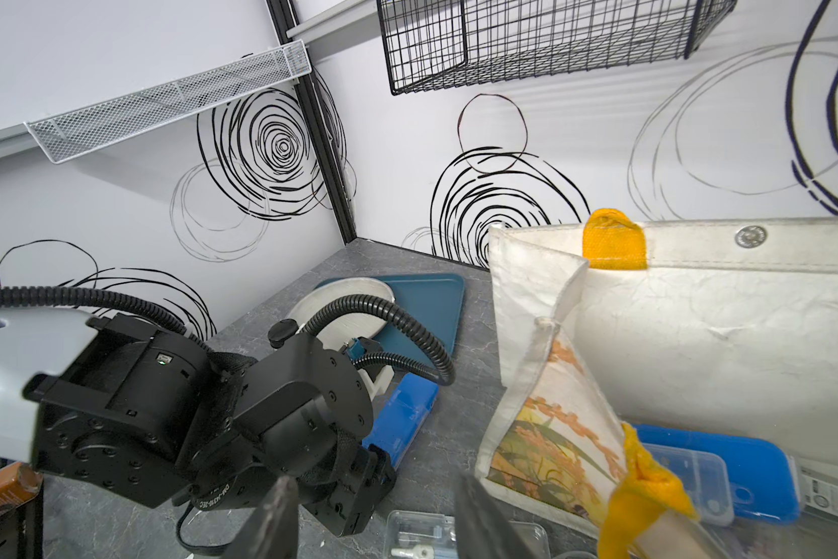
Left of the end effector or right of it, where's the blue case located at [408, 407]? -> right
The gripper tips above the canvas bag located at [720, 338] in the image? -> no
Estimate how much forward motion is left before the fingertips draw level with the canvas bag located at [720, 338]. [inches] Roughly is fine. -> 5 in
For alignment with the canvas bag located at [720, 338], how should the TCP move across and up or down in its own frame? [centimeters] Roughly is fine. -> right by 23 cm; down by 4 cm
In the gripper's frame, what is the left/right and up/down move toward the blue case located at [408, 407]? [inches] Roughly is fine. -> right by 1 in; down by 8 in
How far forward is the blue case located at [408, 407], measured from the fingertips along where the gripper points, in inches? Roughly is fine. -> 10 in
